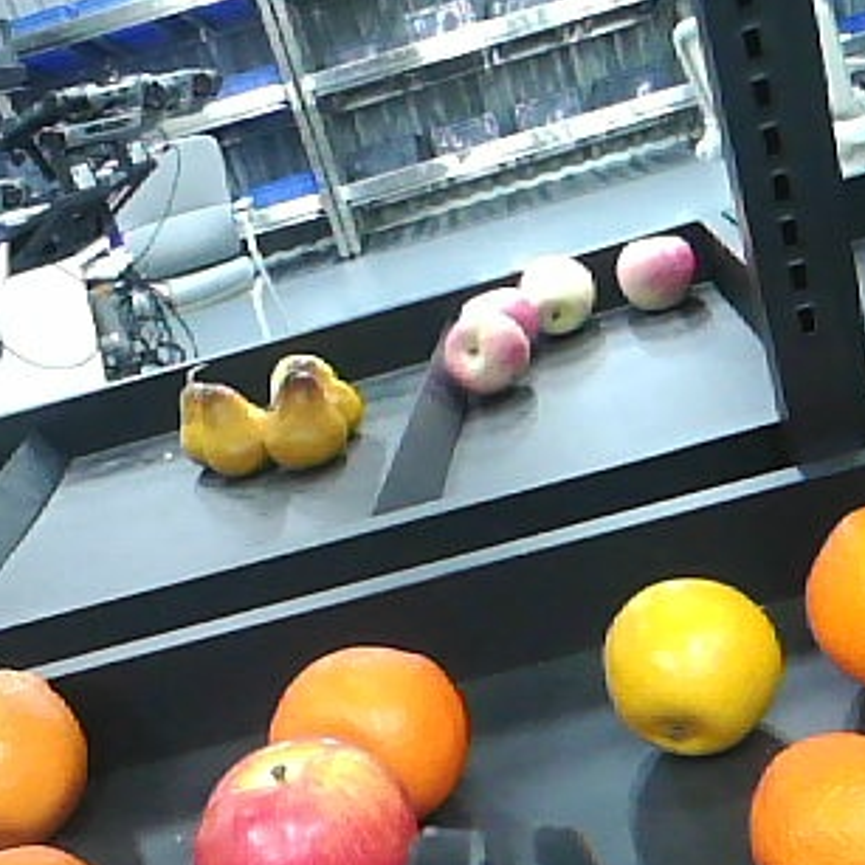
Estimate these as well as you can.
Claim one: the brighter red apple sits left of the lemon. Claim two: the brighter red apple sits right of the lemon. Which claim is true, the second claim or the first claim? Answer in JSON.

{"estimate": "the first claim"}

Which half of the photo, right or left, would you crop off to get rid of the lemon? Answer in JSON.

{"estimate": "right"}

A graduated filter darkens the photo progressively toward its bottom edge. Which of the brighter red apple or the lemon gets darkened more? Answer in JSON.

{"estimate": "the brighter red apple"}

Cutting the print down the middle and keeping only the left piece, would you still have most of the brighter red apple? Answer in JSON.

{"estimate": "yes"}

